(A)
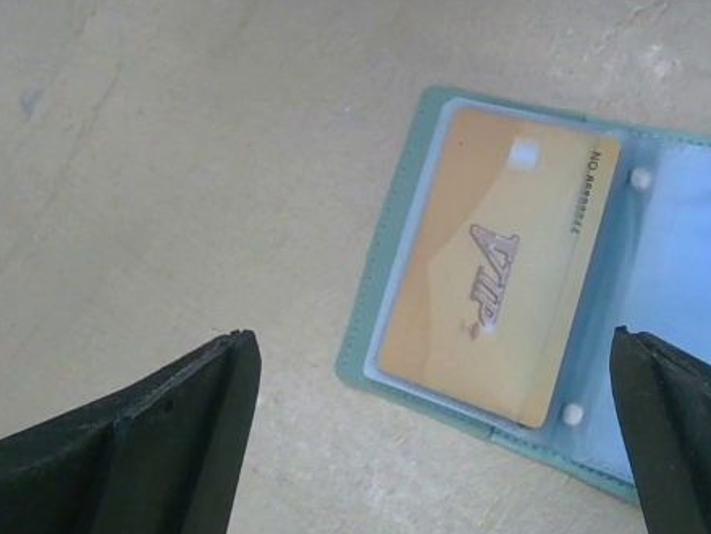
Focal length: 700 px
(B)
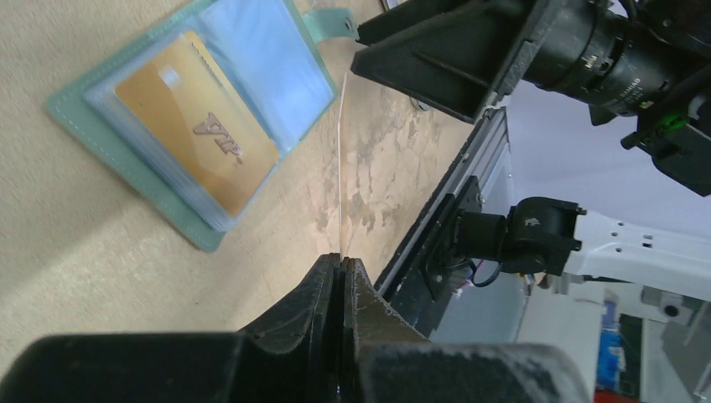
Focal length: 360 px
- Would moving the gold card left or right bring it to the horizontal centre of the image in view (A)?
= left
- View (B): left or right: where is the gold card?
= left
